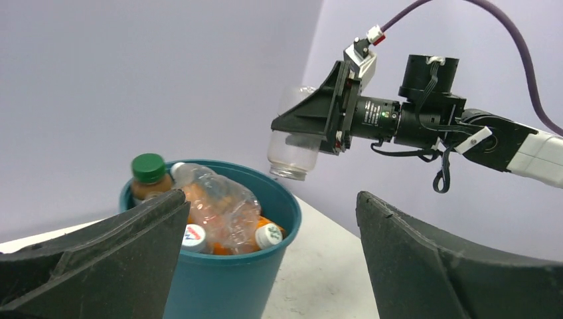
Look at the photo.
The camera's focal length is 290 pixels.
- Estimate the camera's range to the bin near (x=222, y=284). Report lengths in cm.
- roughly 31.7 cm
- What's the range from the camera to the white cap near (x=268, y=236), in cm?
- roughly 34.0 cm
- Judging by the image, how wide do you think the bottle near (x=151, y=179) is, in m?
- roughly 0.045 m
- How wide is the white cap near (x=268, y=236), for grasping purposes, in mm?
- roughly 31 mm
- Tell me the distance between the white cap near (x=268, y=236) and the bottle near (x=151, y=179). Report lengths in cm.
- roughly 16.0 cm
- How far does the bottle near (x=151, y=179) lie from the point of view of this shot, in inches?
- roughly 13.9 in
